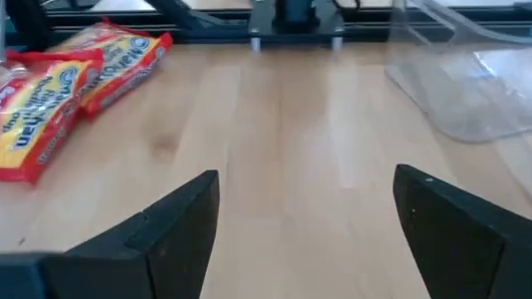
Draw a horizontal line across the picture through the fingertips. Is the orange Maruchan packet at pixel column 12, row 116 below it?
no
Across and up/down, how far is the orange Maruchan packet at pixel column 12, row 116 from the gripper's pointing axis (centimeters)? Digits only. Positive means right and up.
[-23.5, -3.0]
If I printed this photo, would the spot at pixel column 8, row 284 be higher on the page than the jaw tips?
no
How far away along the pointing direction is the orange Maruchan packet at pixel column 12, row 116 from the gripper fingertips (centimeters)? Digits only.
17.0
